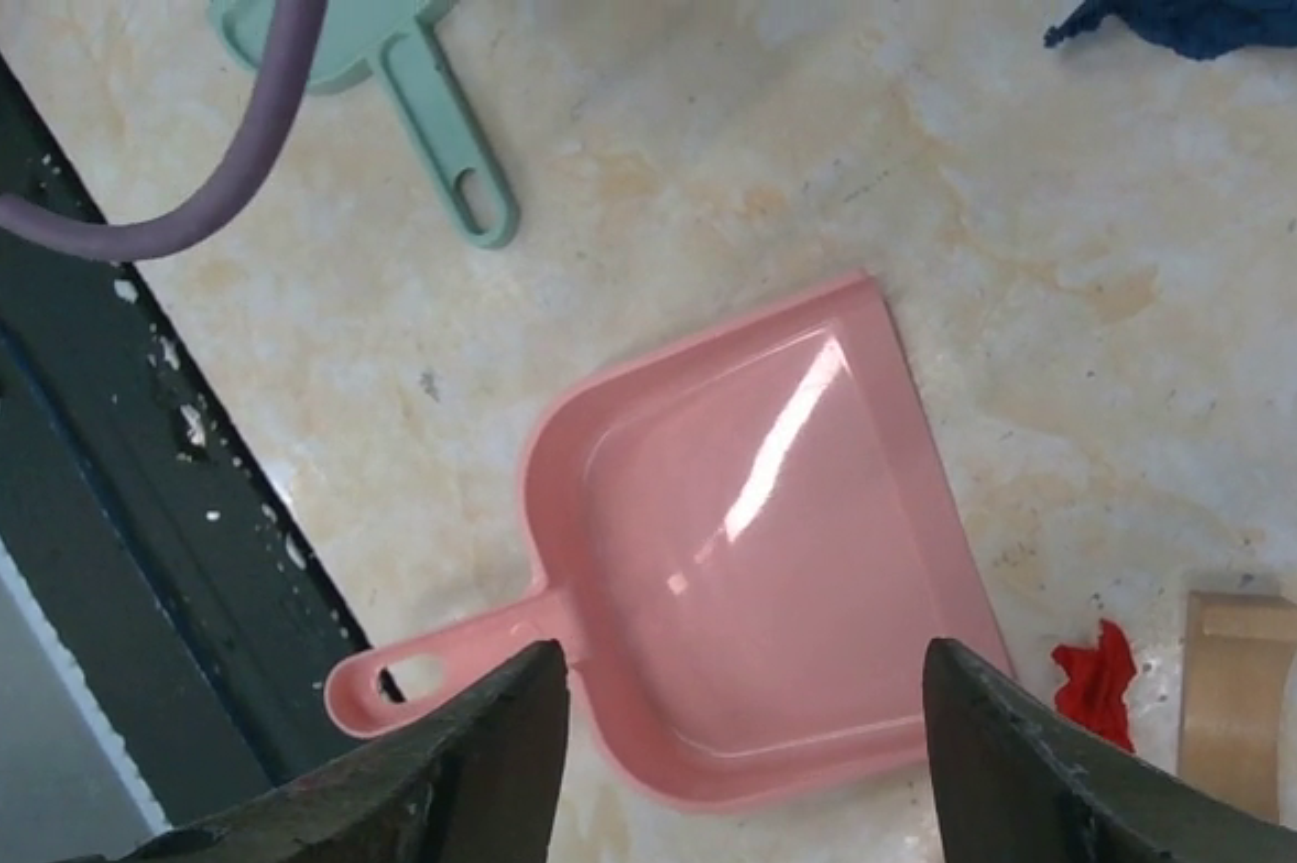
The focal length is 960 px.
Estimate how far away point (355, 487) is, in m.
0.348
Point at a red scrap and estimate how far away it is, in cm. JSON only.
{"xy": [1102, 665], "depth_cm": 27.5}
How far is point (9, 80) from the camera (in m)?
0.378
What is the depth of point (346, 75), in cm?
33.3
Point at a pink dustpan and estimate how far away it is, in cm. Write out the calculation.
Position in the image: (738, 511)
Edges: (329, 710), (949, 496)
Span in pixels = √((949 − 329)² + (710 − 496)²) = 656 px
True span ≈ 20.5 cm
Depth = focal length × true span ÷ span in pixels = 960 × 20.5 ÷ 656 = 30.0 cm
